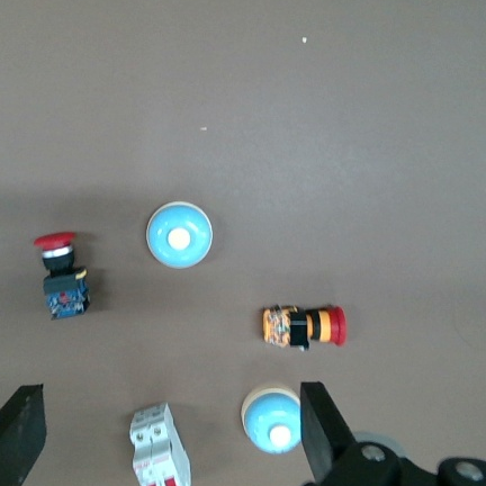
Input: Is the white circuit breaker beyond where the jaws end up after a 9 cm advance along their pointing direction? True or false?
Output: true
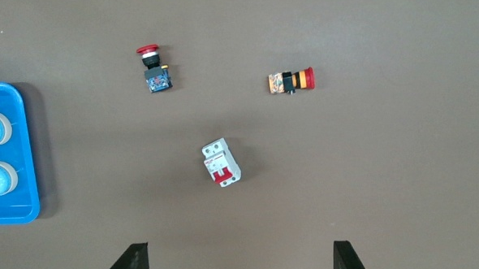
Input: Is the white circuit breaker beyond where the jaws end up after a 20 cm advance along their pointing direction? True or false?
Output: true
